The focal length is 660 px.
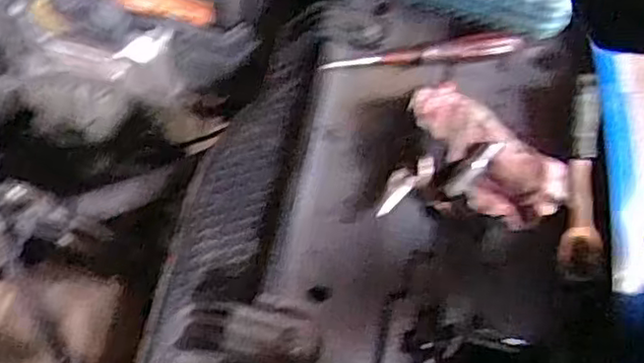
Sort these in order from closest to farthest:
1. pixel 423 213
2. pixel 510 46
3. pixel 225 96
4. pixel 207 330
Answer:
pixel 207 330 < pixel 423 213 < pixel 510 46 < pixel 225 96

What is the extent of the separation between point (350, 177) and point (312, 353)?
0.512 ft

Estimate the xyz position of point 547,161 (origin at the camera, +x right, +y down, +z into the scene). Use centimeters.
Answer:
(20.3, -1.8, 59.5)

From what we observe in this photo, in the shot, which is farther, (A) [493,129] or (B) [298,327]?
(A) [493,129]

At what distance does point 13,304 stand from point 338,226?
323 millimetres

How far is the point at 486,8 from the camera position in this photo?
0.639 meters

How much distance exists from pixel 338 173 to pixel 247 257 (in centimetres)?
10.8

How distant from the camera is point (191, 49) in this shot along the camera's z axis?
2.352 feet

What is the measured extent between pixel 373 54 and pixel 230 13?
172mm

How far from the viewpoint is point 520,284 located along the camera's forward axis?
21.91 inches

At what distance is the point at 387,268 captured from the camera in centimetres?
55.5

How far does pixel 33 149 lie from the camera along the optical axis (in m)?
0.972

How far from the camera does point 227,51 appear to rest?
721 millimetres

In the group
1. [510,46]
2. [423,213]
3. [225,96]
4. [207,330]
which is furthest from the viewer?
[225,96]

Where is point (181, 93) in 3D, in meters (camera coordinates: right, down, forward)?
(-0.166, -0.105, 0.774)

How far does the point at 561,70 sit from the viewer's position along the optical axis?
63.5cm

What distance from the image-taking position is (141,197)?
0.773m

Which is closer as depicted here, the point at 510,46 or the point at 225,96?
the point at 510,46

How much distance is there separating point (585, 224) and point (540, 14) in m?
0.208

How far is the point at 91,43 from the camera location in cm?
68.3

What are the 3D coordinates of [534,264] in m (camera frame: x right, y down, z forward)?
(0.179, 0.070, 0.561)

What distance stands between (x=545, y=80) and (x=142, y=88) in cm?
43.9
